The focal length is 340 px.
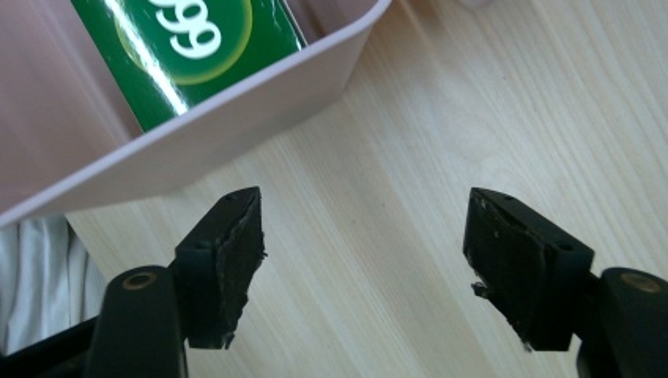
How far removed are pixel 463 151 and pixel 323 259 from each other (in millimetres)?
116

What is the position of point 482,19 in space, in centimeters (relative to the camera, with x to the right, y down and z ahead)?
(9.8, -11.1, 22.2)

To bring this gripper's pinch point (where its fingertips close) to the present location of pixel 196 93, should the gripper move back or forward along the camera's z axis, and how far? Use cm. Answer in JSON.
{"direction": "forward", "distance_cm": 2.6}

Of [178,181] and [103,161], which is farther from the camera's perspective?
[178,181]

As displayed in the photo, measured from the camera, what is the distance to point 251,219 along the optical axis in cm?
8.8

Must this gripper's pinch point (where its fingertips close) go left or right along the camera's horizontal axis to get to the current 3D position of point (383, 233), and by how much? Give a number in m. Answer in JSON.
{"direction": "right", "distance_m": 0.024}

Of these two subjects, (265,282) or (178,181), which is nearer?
(178,181)

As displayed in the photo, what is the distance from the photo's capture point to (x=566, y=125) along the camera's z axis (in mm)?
229

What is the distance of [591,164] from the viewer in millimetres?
232

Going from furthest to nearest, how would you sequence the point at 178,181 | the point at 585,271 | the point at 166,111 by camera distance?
the point at 178,181, the point at 166,111, the point at 585,271

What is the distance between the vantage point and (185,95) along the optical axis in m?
0.138

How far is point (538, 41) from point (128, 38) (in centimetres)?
23.8

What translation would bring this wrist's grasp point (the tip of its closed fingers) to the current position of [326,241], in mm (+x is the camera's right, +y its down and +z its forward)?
(-13, 28, 111)

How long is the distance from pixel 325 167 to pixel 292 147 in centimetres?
2.5

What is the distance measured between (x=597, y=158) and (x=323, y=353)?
228mm

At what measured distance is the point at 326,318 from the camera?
0.739ft

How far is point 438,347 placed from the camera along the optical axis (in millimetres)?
231

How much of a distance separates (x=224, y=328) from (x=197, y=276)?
0.043 feet

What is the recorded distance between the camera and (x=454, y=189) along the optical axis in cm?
22.6

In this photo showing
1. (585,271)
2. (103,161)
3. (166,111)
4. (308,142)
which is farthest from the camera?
(308,142)

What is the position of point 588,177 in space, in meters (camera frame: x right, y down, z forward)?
(0.174, -0.008, 0.232)

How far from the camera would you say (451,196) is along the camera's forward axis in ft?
0.743

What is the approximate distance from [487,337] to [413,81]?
0.180 meters

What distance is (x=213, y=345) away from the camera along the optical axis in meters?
0.073

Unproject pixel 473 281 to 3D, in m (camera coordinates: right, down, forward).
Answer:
(0.094, 0.062, 0.230)

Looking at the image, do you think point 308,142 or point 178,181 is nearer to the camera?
point 178,181

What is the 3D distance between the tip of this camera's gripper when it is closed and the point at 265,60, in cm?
7.4
